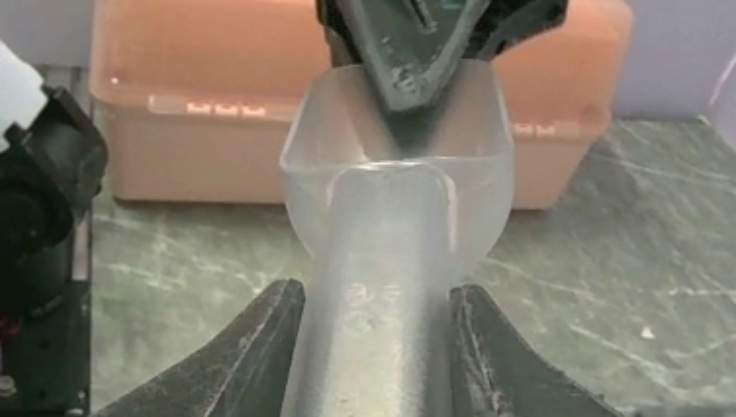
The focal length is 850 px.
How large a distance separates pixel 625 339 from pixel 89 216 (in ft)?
1.437

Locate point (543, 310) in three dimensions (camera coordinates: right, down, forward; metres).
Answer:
(0.144, 0.083, 0.693)

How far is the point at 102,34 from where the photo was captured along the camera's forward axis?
61.1 centimetres

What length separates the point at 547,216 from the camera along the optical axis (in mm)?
793

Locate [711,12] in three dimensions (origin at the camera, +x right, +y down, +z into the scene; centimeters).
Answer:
(39.1, -22.3, 94.3)

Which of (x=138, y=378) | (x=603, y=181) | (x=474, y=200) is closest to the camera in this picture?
(x=474, y=200)

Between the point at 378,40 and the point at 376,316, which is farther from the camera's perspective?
the point at 378,40

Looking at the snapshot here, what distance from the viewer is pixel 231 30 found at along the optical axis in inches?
23.57

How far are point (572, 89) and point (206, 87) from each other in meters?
0.294

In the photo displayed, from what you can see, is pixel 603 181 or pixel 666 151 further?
pixel 666 151

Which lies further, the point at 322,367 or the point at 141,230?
the point at 141,230

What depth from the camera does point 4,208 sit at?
490 millimetres

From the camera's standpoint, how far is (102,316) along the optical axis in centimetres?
59.9

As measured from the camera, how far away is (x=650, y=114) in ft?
3.381

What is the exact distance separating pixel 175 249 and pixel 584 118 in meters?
0.352

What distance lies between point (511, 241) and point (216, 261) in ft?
0.859

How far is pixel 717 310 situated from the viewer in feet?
2.420

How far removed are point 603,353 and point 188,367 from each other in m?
0.607

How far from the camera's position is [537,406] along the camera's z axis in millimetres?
89

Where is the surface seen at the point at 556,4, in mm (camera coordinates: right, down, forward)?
(77, -82, 340)

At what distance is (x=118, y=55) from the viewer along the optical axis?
0.601 metres

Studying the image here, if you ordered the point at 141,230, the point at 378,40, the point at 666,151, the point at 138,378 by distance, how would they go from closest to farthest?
the point at 378,40
the point at 138,378
the point at 141,230
the point at 666,151

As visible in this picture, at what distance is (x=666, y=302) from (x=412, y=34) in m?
0.537
